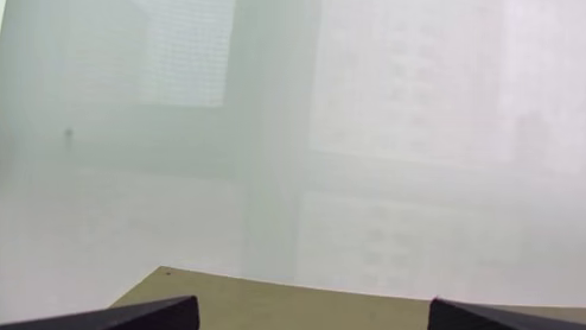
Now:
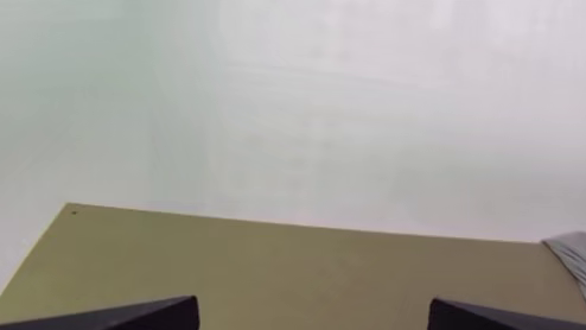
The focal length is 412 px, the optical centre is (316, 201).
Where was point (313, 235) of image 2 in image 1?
[404, 305]
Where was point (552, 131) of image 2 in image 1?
out of view
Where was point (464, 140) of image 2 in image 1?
[540, 209]
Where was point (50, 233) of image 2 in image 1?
[139, 286]
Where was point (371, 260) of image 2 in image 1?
hidden
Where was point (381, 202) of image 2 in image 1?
[467, 275]
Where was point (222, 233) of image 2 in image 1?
[314, 300]
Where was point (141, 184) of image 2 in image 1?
[234, 254]
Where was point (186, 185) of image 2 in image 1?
[279, 257]
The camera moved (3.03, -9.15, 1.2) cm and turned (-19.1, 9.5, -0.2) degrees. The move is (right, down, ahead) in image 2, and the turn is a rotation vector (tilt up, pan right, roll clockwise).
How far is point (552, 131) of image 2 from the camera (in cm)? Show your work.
Same point in image 1: out of view, so can't triangulate
Depth by eye ≈ 59.5 cm
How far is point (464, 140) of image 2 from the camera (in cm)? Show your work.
Same point in image 1: (540, 209)
Lens distortion: too large to triangulate
Depth by eye ≈ 58.2 cm
